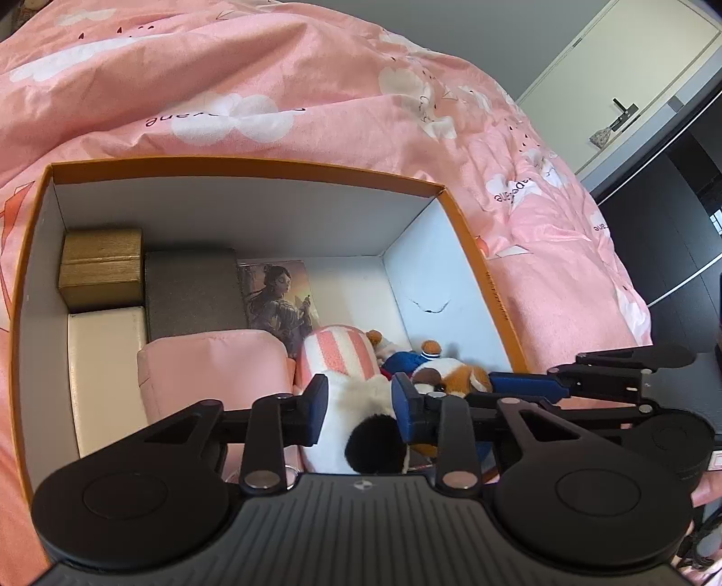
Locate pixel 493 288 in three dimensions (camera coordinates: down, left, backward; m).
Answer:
(-0.010, -0.100, -0.244)

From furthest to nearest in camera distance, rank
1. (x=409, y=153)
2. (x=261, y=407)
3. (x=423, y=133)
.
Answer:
(x=423, y=133) → (x=409, y=153) → (x=261, y=407)

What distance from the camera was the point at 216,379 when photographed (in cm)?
17.2

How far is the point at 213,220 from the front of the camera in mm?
221

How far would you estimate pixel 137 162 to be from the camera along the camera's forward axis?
151mm

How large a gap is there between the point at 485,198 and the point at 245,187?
47.2 centimetres

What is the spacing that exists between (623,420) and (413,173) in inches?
13.91

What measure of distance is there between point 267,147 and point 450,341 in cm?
25.1

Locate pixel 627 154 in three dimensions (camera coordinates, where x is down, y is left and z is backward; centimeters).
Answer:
(-90.9, -164.7, -144.8)

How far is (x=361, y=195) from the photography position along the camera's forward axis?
257 mm

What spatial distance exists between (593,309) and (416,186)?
0.250 metres

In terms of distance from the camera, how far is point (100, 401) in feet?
0.513

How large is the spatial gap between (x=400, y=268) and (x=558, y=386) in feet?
0.650

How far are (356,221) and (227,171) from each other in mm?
128

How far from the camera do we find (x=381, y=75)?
1.449ft

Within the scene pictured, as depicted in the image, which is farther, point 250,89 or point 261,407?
point 250,89

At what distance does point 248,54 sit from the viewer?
303 mm

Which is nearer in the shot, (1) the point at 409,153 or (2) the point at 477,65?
(1) the point at 409,153

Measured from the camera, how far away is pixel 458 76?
92.5 cm

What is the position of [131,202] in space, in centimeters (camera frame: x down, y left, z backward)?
(-6.4, 14.8, -17.2)

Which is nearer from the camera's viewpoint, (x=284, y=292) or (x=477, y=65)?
(x=284, y=292)

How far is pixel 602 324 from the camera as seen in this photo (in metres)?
0.309

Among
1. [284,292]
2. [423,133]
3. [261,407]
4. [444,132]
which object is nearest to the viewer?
[261,407]
